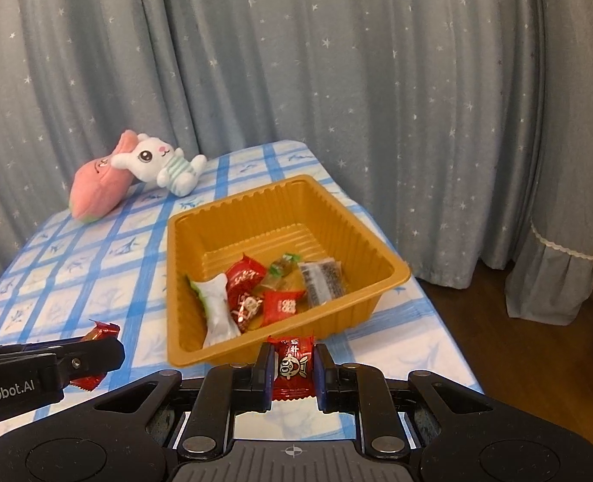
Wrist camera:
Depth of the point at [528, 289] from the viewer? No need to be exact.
1.02 meters

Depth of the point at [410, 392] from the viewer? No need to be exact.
0.08 meters

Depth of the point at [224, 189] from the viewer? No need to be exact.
0.63 meters

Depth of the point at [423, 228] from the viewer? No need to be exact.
1.20 meters

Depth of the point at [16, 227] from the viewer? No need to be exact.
0.82 meters

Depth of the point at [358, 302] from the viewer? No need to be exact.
0.25 meters

